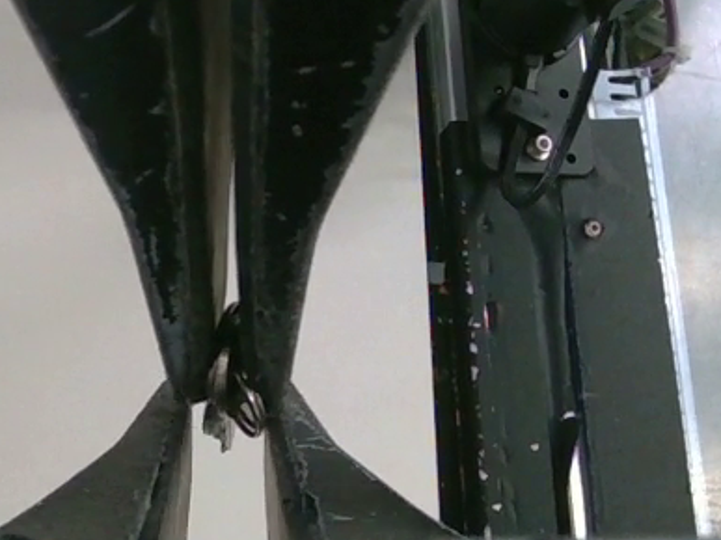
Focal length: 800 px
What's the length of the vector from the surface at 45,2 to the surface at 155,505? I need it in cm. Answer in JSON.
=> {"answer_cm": 5.5}
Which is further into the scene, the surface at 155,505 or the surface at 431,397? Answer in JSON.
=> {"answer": "surface at 431,397"}
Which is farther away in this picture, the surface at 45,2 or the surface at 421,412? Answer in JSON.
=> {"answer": "surface at 421,412"}
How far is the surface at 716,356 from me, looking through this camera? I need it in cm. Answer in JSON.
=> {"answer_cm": 48.7}
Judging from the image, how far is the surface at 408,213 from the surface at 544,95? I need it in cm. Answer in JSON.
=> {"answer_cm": 10.5}
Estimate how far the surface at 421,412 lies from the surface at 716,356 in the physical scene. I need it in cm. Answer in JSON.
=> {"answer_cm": 17.9}
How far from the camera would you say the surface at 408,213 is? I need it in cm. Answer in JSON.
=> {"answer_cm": 45.9}
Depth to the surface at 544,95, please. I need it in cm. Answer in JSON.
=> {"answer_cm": 48.0}
